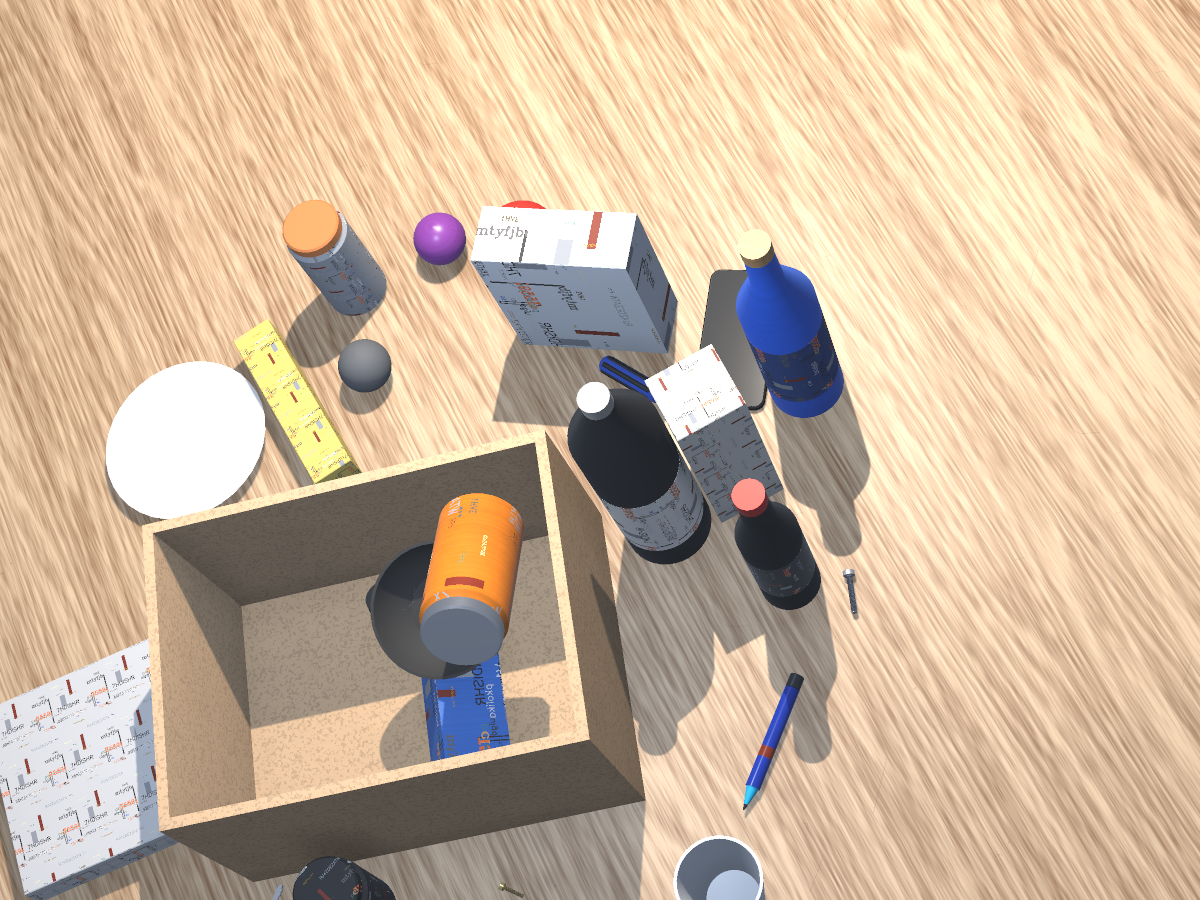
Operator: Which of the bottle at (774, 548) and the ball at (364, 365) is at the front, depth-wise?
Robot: bottle
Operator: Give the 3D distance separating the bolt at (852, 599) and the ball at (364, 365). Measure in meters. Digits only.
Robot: 0.57
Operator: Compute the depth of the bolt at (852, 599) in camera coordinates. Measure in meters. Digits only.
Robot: 2.08
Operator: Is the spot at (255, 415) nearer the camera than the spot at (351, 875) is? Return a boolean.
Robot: false
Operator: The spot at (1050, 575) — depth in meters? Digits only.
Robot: 2.05
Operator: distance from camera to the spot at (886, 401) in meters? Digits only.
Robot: 2.16
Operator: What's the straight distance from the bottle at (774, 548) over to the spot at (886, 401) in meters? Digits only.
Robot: 0.27
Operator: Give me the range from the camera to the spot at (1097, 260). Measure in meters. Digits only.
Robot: 2.17
